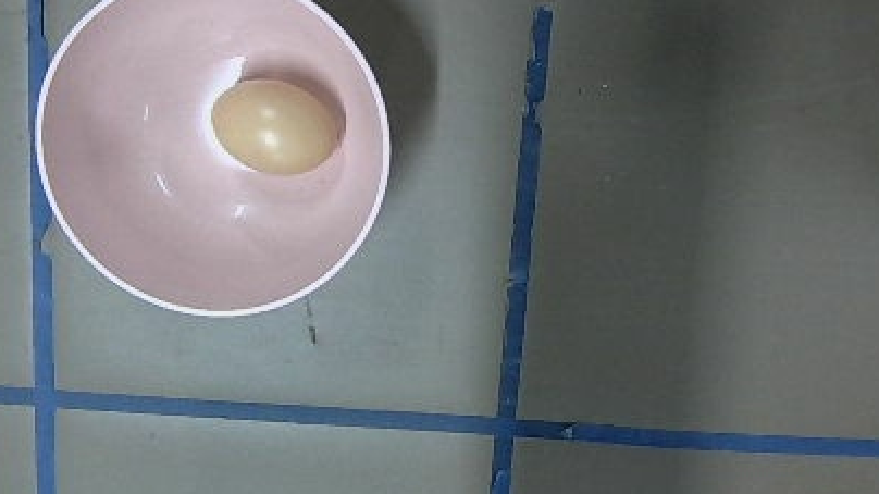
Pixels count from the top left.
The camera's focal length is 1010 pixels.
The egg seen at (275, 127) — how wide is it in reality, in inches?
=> Looks like 2.1 in.
